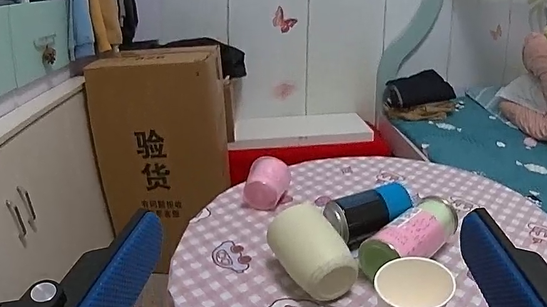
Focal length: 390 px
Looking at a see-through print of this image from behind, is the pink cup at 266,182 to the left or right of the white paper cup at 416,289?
right
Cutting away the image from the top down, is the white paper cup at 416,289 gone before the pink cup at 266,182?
no
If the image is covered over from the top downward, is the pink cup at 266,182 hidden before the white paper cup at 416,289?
yes
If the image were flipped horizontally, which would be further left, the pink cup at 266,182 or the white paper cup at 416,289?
the white paper cup
